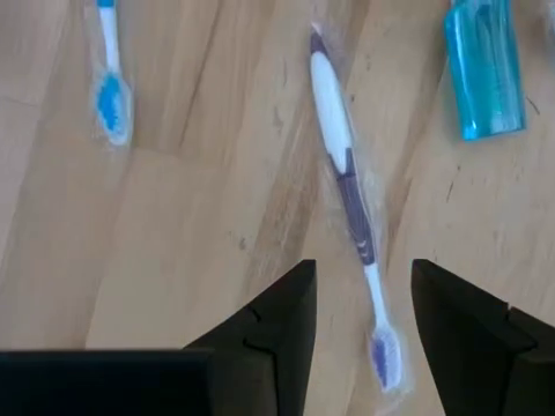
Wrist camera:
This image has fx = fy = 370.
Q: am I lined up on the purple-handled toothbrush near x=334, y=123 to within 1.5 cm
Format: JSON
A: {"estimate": false}
